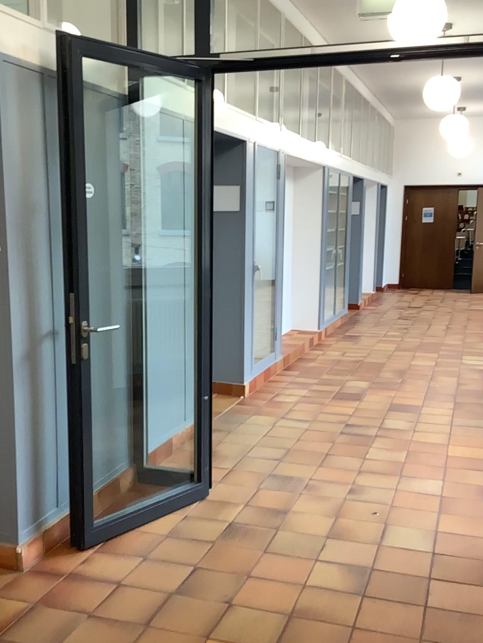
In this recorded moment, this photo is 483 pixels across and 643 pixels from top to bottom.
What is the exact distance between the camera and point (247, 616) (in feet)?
9.43

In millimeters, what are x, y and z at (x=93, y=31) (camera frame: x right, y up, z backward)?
(-807, 1581, -4080)

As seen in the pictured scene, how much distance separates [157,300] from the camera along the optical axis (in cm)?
434

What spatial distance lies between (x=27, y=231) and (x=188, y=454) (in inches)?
77.2

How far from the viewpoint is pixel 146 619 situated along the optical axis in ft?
9.31

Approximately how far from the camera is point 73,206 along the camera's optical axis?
3.22 metres

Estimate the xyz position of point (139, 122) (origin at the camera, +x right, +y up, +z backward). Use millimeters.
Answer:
(-561, 1089, -4092)

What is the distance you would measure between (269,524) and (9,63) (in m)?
2.44

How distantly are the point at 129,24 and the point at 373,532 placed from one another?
2902mm

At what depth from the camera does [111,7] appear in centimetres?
400

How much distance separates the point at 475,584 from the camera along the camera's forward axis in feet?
10.4

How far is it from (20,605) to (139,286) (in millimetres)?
1864

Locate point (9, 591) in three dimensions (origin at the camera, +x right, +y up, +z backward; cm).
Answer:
(-95, -111, -302)

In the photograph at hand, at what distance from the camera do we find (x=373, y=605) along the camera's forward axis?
2969mm

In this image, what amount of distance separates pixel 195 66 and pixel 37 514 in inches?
89.9

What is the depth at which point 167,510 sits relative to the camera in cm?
385

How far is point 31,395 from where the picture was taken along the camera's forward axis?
327 cm
